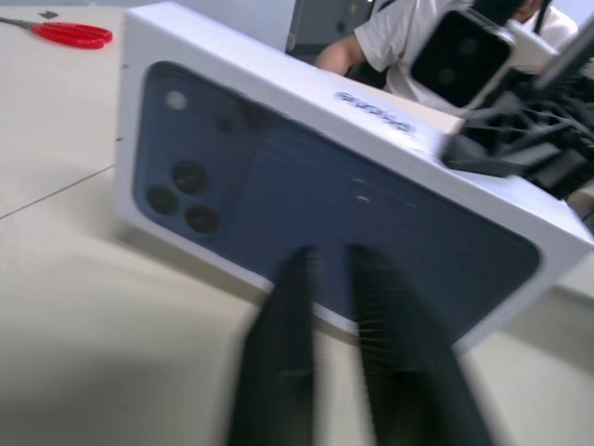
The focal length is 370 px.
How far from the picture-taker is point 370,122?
0.130m

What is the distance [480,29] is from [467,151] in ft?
0.304

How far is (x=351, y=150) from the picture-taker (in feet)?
0.425

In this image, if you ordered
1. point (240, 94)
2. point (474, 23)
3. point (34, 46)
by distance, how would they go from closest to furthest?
point (240, 94) → point (474, 23) → point (34, 46)

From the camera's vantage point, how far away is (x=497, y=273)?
140 millimetres

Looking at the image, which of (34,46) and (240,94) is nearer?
(240,94)

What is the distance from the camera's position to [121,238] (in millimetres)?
212

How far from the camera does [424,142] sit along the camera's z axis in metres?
0.136

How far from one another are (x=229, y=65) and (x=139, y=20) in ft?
0.113

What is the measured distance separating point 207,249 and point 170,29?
9.6 cm

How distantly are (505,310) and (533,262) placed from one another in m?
0.024

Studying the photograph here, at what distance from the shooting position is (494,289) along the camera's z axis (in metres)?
0.143

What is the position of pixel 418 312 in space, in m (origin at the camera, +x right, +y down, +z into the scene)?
(0.023, 0.017, 0.068)

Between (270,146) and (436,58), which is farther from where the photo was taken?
(436,58)

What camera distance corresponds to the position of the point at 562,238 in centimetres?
12.8

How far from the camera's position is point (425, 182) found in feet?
0.425

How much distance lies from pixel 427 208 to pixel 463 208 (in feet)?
0.041

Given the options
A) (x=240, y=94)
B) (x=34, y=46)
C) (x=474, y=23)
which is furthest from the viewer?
(x=34, y=46)

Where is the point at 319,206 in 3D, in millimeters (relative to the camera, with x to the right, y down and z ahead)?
(8, -6, 141)

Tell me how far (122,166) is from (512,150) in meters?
0.167

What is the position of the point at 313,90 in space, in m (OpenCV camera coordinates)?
(0.005, -0.049, 0.133)

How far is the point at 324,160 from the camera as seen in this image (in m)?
0.134

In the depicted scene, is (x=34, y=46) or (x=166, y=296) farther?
(x=34, y=46)
